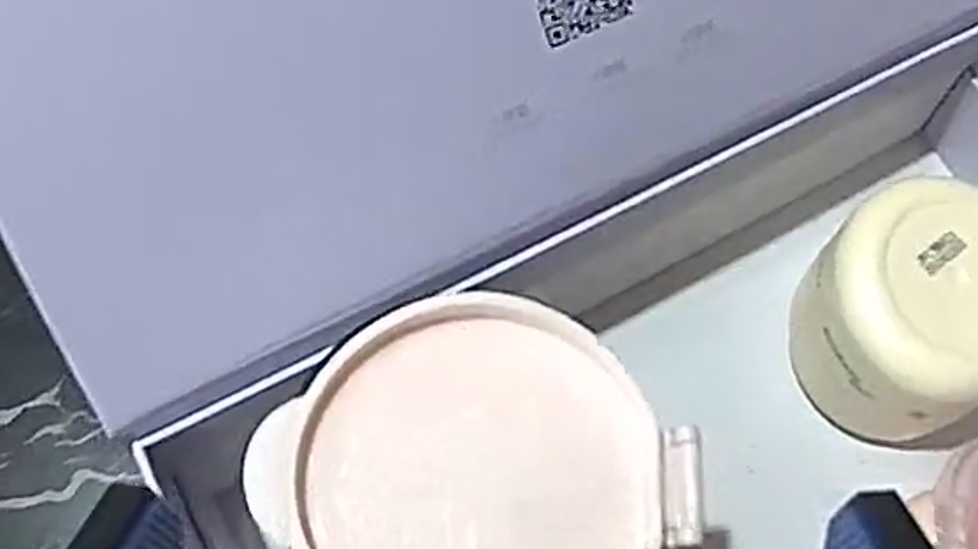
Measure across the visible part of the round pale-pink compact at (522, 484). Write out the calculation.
Real span ≈ 5.6 cm
Edge pixels: (292, 484), (661, 484)
Span in pixels = 661 - 292 = 369 px
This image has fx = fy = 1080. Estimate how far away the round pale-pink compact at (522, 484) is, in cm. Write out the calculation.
Distance = focal length · real span / span in pixels = 1080 · 5.6 / 369 = 16.4 cm
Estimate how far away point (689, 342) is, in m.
0.260
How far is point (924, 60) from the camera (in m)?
0.235
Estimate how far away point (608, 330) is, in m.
0.260
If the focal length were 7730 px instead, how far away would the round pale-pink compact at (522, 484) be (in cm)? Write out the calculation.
Distance = focal length · real span / span in pixels = 7730 · 5.6 / 369 = 117.3 cm
